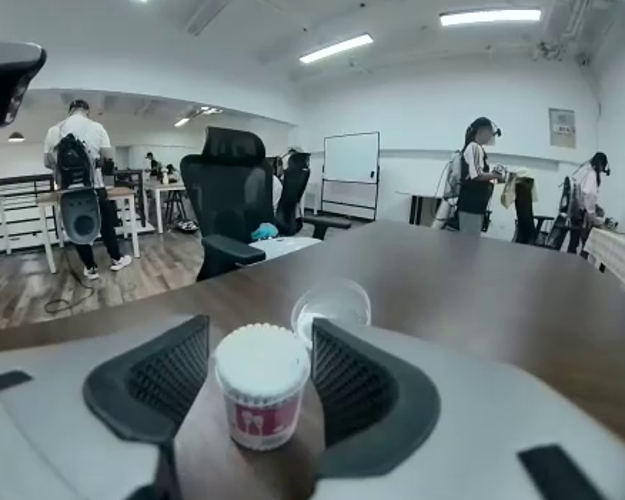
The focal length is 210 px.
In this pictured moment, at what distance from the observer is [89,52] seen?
3.705 ft

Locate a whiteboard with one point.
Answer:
(350, 160)

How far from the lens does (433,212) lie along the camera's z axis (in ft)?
11.924

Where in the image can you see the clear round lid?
(333,306)

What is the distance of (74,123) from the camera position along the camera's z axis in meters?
0.825

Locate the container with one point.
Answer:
(263,389)

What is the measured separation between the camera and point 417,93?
129.63 inches

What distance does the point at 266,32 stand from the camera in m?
2.587

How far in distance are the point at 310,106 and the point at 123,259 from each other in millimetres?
5060

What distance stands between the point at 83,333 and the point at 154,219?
436.2 cm

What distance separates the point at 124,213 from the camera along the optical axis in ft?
7.801

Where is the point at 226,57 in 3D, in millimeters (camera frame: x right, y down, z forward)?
(-1440, -3556, 2817)

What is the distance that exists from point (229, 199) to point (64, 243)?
9.534 feet

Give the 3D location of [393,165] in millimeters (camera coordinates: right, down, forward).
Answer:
(1638, -1608, 4046)

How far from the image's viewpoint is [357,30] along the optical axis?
2547 millimetres

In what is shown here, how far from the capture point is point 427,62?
295.4cm

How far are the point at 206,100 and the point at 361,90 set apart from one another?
10.385 ft

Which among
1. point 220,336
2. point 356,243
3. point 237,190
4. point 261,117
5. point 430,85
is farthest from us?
point 261,117

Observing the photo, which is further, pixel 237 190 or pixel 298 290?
pixel 237 190

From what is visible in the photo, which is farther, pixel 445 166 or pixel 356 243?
pixel 445 166
